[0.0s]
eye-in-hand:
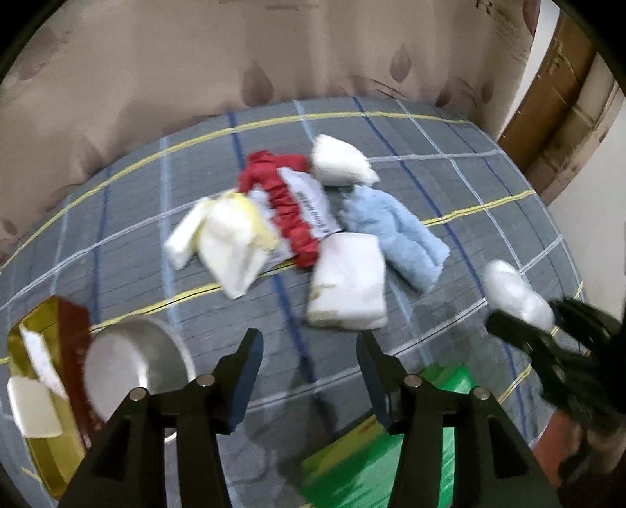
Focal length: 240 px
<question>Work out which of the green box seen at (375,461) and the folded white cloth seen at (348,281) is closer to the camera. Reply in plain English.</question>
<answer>Of the green box seen at (375,461) and the folded white cloth seen at (348,281), the shallower in depth is the green box.</answer>
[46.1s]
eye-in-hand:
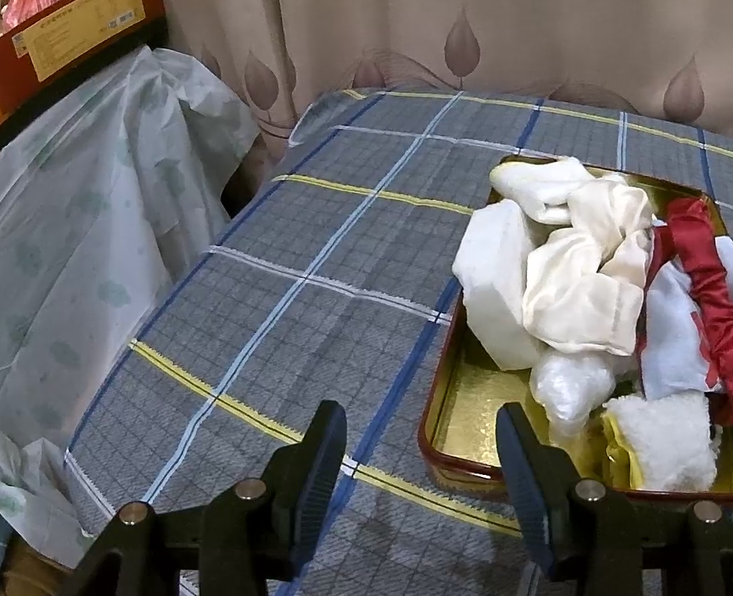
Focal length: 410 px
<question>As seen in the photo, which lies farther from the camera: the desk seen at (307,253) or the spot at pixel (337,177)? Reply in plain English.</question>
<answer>Out of the desk seen at (307,253) and the spot at pixel (337,177), the one further from the camera is the spot at pixel (337,177).</answer>
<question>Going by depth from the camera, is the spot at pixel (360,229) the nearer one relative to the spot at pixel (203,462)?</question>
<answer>nope</answer>
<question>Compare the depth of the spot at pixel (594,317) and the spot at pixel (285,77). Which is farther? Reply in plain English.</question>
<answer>Out of the spot at pixel (594,317) and the spot at pixel (285,77), the one further from the camera is the spot at pixel (285,77).</answer>
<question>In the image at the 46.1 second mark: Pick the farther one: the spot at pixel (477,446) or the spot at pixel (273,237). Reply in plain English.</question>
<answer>For the spot at pixel (477,446) versus the spot at pixel (273,237), the deeper object is the spot at pixel (273,237).</answer>
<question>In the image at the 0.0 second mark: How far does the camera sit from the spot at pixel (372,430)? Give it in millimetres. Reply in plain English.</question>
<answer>The spot at pixel (372,430) sits 132 mm from the camera.</answer>
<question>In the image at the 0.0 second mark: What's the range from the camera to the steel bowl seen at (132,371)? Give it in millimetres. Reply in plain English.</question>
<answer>Measured from the camera, the steel bowl seen at (132,371) is 132 mm away.</answer>
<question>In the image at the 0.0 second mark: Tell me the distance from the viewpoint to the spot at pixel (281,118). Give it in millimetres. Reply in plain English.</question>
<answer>The depth at the spot at pixel (281,118) is 298 mm.</answer>
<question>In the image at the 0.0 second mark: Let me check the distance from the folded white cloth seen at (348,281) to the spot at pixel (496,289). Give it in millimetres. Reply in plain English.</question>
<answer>The distance separating the folded white cloth seen at (348,281) and the spot at pixel (496,289) is roughly 112 mm.</answer>
